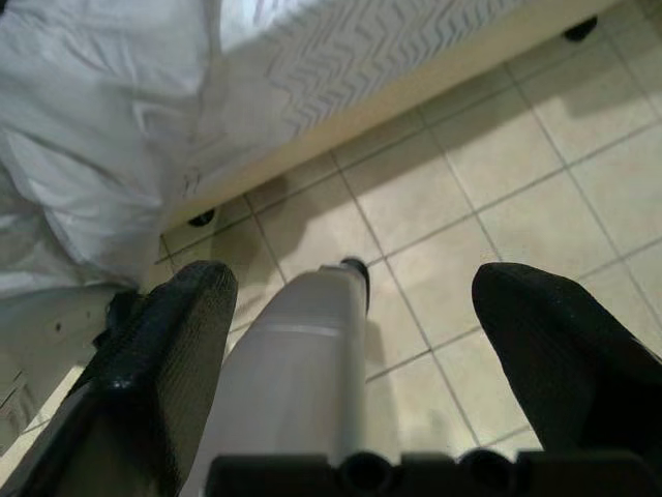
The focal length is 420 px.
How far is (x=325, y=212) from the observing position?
2.502ft

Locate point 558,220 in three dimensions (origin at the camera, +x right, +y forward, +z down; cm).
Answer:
(39.9, 72.3, -4.3)

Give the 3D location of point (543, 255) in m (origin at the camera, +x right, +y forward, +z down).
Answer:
(0.372, 0.720, 0.018)

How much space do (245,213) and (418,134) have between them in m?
0.349

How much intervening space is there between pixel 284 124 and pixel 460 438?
577 mm

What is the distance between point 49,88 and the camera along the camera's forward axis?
1.087 ft

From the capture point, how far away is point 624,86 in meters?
0.733

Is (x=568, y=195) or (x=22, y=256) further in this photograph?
(x=568, y=195)

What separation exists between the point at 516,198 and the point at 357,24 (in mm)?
444

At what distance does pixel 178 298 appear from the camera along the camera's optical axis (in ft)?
0.246

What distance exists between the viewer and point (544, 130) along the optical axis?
73.8 centimetres

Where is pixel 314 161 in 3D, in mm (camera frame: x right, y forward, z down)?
(-27, 771, -154)

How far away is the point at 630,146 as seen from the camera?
0.724m

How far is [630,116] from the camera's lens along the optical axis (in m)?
0.728

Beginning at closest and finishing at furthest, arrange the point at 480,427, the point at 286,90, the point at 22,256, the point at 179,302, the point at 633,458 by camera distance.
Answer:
the point at 633,458, the point at 179,302, the point at 22,256, the point at 286,90, the point at 480,427

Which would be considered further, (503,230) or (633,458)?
(503,230)

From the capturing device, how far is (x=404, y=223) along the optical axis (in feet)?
2.448

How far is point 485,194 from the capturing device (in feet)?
2.417

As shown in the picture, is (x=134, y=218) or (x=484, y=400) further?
(x=484, y=400)

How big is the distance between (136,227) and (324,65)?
275 millimetres

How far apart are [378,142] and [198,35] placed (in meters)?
0.443

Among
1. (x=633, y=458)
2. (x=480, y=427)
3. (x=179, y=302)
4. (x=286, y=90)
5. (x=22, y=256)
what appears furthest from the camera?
(x=480, y=427)

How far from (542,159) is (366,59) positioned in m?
0.413
